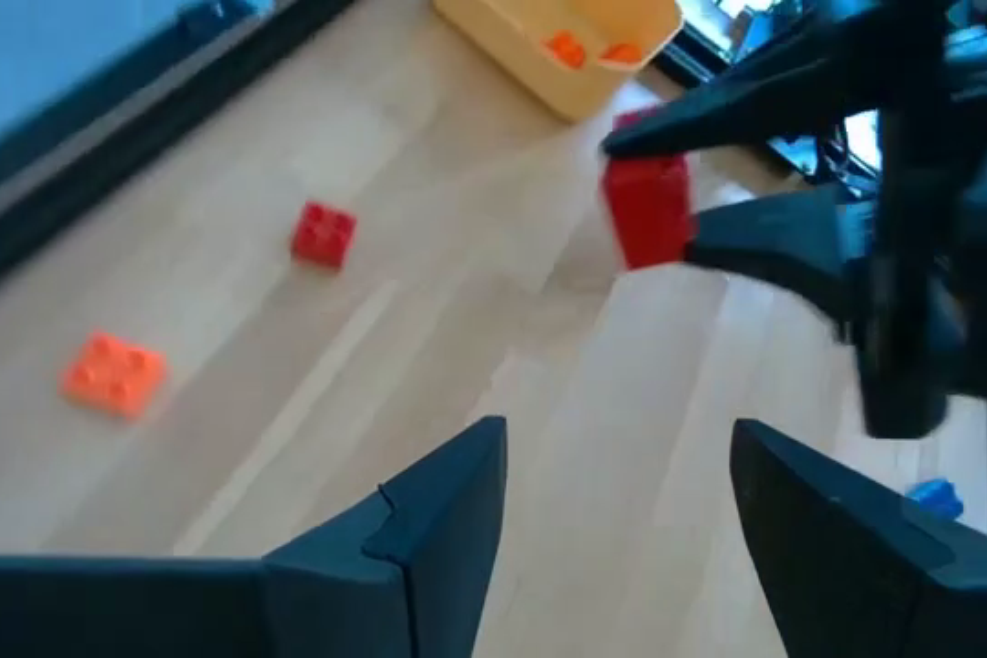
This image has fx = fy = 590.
I need the approach-axis distance from the fingertips to the small orange block at (112, 377). (in centimetres) Answer in a sentence.
In the gripper's forward direction, the gap from the tips to the small orange block at (112, 377) measures 17.2 centimeters.
How far ahead, along the approach direction, is the red block at (320, 244) from the gripper fingers? (in centimetres) Answer in a sentence.
The approach-axis offset between the TCP and the red block at (320, 244) is 26.8 centimeters.
Need the left-right offset of the small orange block at (112, 377) wrt the fingertips. (in centimetres) Answer in a sentence.
Centering the tool tip on the small orange block at (112, 377) calls for a sideways translation of 23.5 centimeters left.
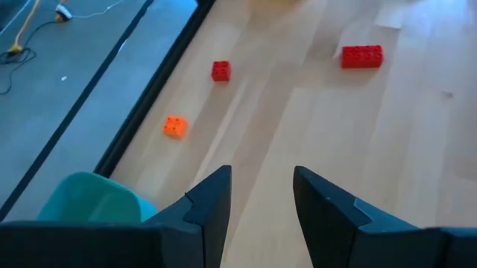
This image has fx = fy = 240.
I need the approach-axis distance from the fingertips to the small orange block at (174, 129). (in centimetres) Answer in a sentence.
In the gripper's forward direction, the gap from the tips to the small orange block at (174, 129) measures 29.9 centimeters.
How far ahead, along the approach direction, is the small red block at (220, 66) from the gripper fingers? (in centimetres) Answer in a sentence.
The approach-axis offset between the TCP and the small red block at (220, 66) is 37.3 centimeters.
Need the left-right offset of the small orange block at (174, 129) wrt the fingertips. (in centimetres) Answer in a sentence.
Centering the tool tip on the small orange block at (174, 129) calls for a sideways translation of 12.5 centimeters left.
